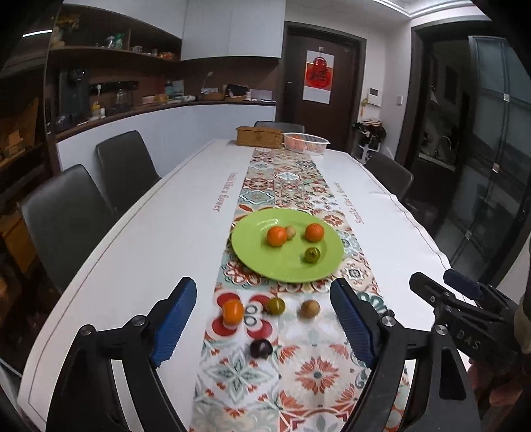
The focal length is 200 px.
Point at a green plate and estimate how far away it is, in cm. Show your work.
Location: (284, 264)
Edges: (234, 228), (340, 261)
Size in pixels = sqrt((340 - 234)**2 + (261 - 228)**2) = 111 px
Actual size ~ 21.7 cm
Depth = focal length * actual size / size in pixels = 200 * 21.7 / 111 = 39.1 cm
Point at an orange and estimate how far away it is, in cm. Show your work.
Location: (277, 236)
Edges: (266, 236), (287, 236)
Size in pixels = 287 - 266 = 21 px
Actual size ~ 3.9 cm
Depth = focal length * actual size / size in pixels = 200 * 3.9 / 21 = 37.1 cm
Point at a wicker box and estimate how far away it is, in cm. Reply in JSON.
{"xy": [251, 137], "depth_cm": 105.8}
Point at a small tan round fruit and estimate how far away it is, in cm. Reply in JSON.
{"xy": [310, 308], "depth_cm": 26.7}
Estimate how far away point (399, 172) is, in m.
0.72
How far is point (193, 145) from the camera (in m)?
2.00
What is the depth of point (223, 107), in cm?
178.9
